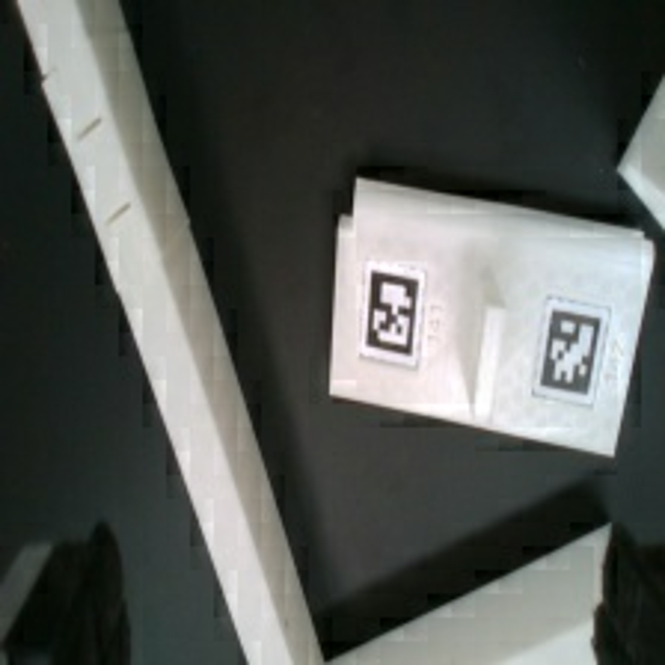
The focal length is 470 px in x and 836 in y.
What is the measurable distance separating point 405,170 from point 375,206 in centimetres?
1.7

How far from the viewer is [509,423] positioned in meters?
0.20

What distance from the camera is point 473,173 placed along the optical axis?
0.636ft

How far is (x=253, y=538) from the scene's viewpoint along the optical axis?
0.21 meters

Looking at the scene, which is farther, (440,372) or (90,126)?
(440,372)

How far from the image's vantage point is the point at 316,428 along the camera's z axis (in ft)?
0.74

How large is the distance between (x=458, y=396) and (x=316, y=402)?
6.6cm

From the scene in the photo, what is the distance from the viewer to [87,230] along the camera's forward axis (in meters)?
0.21

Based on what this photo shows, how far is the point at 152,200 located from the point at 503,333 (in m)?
0.15

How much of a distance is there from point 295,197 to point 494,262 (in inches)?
3.33

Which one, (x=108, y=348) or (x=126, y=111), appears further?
(x=108, y=348)

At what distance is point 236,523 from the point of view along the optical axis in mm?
208

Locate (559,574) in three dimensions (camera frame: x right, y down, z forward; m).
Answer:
(0.104, 0.065, 0.221)

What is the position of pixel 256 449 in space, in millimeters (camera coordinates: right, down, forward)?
(-39, 34, 230)

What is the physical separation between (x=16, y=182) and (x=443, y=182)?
0.19 m

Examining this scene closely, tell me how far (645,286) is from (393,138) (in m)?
0.11

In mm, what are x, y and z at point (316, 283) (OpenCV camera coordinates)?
(-10, -11, 211)

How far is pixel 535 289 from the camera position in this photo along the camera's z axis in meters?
0.19

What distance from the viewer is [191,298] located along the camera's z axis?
0.20 metres

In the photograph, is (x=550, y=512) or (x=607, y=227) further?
(x=550, y=512)

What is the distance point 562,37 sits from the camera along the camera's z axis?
18.0 cm
